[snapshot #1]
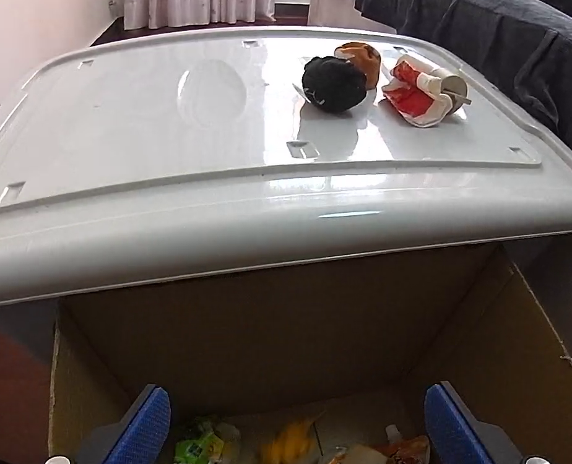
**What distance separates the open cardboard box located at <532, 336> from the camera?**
In camera coordinates, the open cardboard box located at <532, 336> has a depth of 25.6 centimetres.

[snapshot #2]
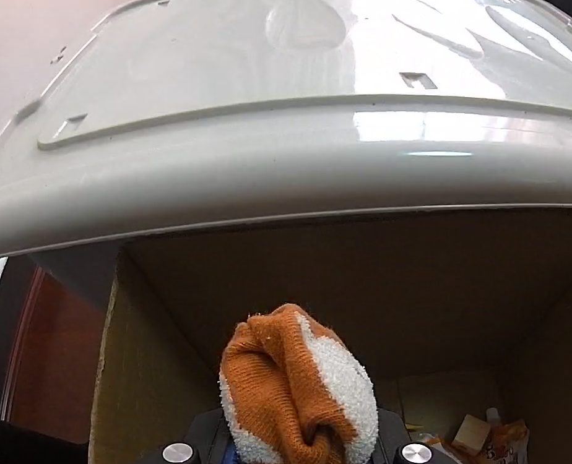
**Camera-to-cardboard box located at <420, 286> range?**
The range from the camera to the cardboard box located at <420, 286> is 25.6 centimetres.

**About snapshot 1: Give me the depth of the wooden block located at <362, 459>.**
From where the picture was taken, the wooden block located at <362, 459> is about 39.2 centimetres away.

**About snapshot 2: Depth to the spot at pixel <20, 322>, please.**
The camera sees the spot at pixel <20, 322> at a depth of 53.0 centimetres.

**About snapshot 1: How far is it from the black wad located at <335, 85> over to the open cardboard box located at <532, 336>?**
Straight-line distance, the black wad located at <335, 85> to the open cardboard box located at <532, 336>: 26.5 centimetres.

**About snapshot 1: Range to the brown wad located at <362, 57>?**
The distance between the lens and the brown wad located at <362, 57> is 36.9 centimetres.

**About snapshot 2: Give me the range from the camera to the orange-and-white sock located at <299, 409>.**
The distance from the camera to the orange-and-white sock located at <299, 409> is 7.2 centimetres.

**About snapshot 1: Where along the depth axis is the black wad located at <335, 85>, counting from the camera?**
Relative to the camera, the black wad located at <335, 85> sits at a depth of 30.6 centimetres.

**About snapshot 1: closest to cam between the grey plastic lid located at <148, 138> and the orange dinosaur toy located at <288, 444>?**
For the grey plastic lid located at <148, 138> versus the orange dinosaur toy located at <288, 444>, closer to the camera is the grey plastic lid.

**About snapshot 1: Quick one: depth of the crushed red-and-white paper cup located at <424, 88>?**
Looking through the camera, the crushed red-and-white paper cup located at <424, 88> is about 30.9 centimetres away.

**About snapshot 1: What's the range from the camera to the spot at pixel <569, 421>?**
The camera is separated from the spot at pixel <569, 421> by 20.5 centimetres.

